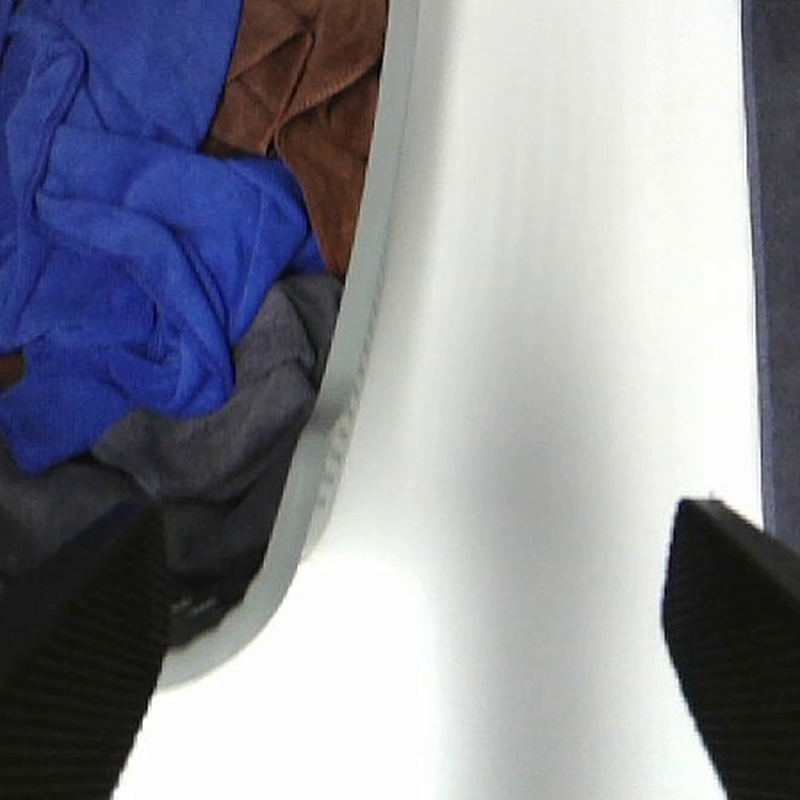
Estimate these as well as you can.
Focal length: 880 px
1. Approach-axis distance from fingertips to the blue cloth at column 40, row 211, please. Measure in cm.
29.4 cm in the pointing direction.
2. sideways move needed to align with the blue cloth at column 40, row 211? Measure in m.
0.165 m to the left to line up with the blue cloth at column 40, row 211.
